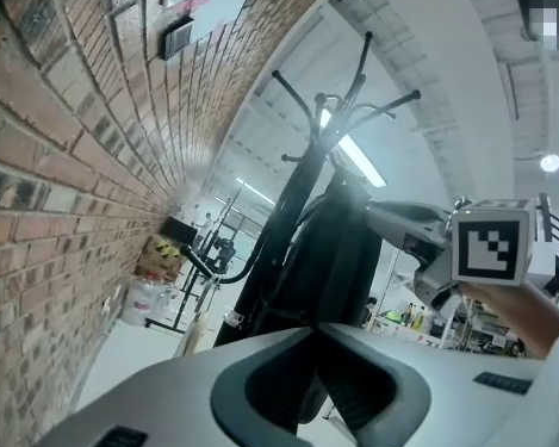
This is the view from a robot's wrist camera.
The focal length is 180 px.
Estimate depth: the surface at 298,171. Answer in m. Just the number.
0.360
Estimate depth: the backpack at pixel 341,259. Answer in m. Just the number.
0.226
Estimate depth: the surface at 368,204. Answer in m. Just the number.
0.247
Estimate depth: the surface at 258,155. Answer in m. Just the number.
3.433
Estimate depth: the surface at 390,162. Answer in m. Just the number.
1.971
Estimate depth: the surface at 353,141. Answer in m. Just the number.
1.613
